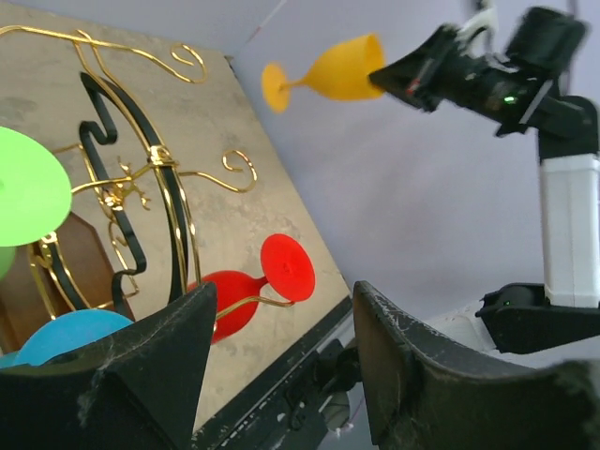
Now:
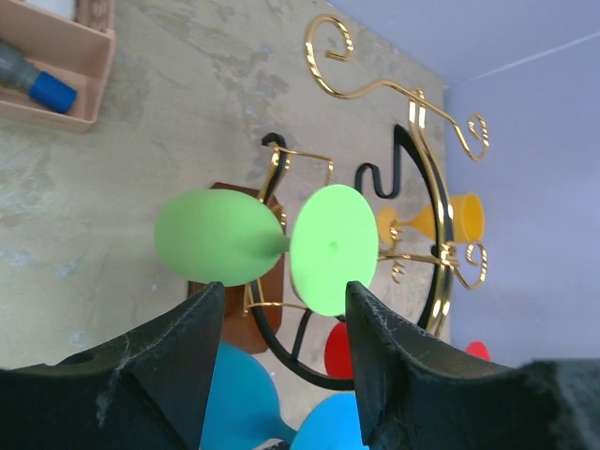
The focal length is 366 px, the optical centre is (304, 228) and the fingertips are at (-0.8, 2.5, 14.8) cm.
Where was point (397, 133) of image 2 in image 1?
[84, 80]
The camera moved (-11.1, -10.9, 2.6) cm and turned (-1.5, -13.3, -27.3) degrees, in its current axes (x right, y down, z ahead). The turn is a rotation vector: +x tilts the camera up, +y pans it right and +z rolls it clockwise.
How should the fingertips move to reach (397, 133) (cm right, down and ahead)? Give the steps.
Match in image 1: (84, 80)
Lens distortion: small
Without the rotation = (84, 80) rotated by (1.5, 13.3, 27.3) degrees = (267, 21)
Shift in x = 267 - 397 = -130 px
Pixels from centre = 267 - 304 = -37 px
Depth = (focal length * move right - pixels from centre * move ahead) / shift = (366 * (-11.1) - (-37) * 2.6) / (-130) = (-4062.6 - (-96.2)) / (-130) = -3966.4 / (-130) = 30.5 cm
Right of the camera = (x - centre x) * depth / focal length = (397 - 304) * 30.5 / 366 = 7.8 cm
Down from the camera = (y - centre y) * depth / focal length = (133 - 228) * 30.5 / 366 = -7.9 cm
From the fingertips = (right, down, depth) - fingertips = (7.8, -7.9, 30.5) - (-0.8, 2.5, 14.8) = (8.6, -10.4, 15.7) cm
Would closing now pinch that exact spot? no
